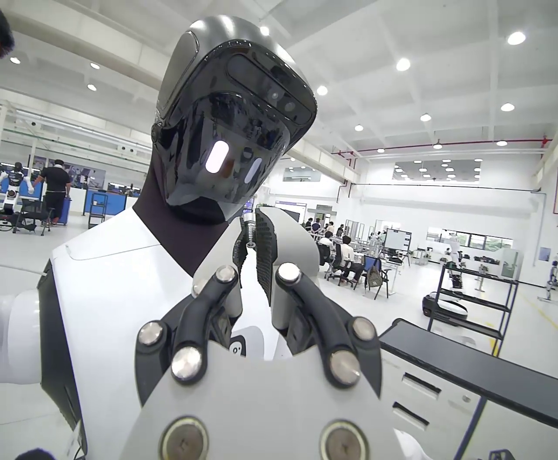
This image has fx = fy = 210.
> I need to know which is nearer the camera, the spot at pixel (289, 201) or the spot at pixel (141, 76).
the spot at pixel (141, 76)
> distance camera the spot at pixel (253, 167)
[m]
0.26 m
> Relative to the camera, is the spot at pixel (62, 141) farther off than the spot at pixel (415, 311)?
yes
